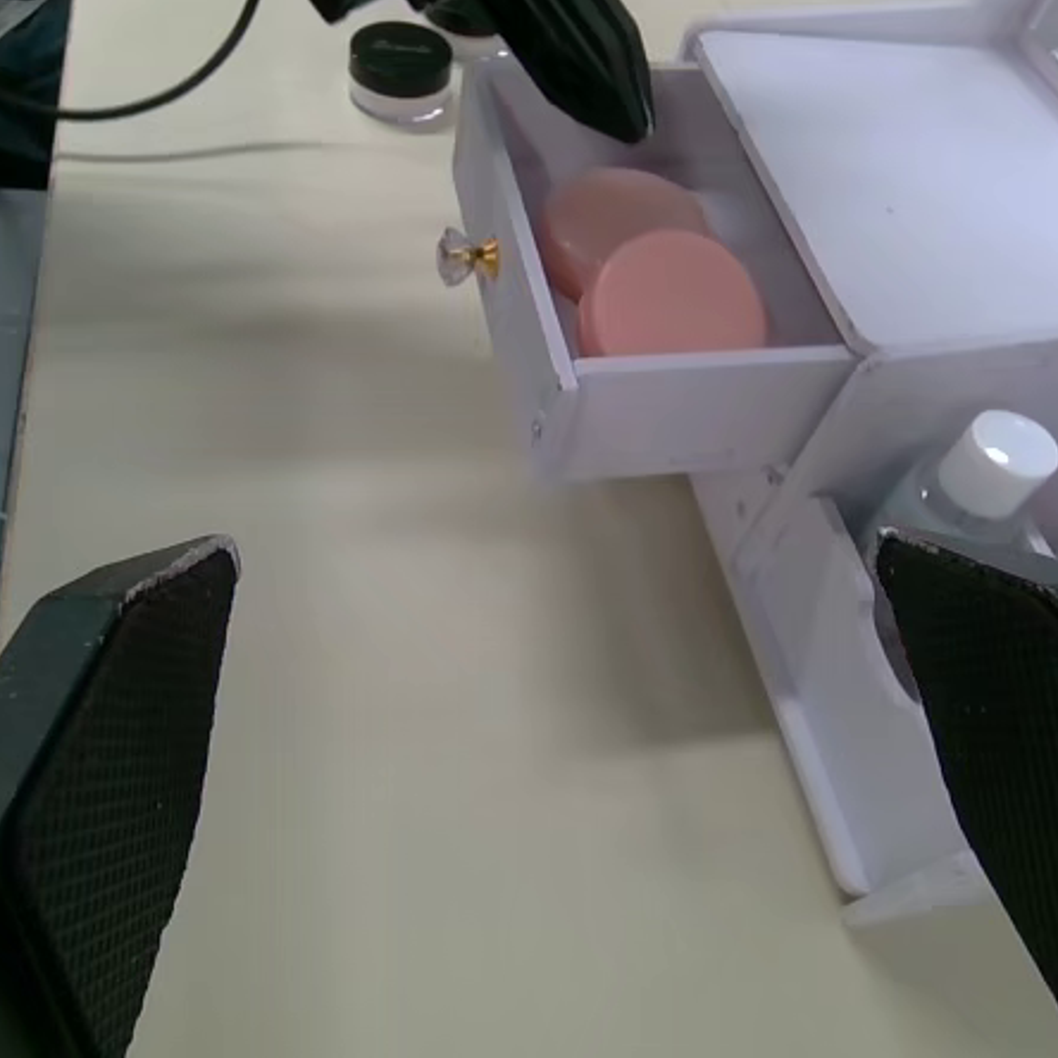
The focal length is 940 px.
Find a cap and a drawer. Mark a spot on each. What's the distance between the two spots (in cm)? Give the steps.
Cap: at (1006, 456), depth ≈ 23.1 cm
Drawer: at (737, 408), depth ≈ 24.9 cm
Gap across the image ≈ 6.4 cm
Depth gap = 24.9 - 23.1 = 1.8 cm
Distance = √(gap across the image² + depth gap²) = √(6.4² + 1.8²) = 6.6 cm
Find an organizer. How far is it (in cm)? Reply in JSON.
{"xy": [959, 249], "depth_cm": 26.9}
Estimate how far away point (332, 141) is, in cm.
48.5
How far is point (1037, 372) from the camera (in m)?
0.250
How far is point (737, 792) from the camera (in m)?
0.312
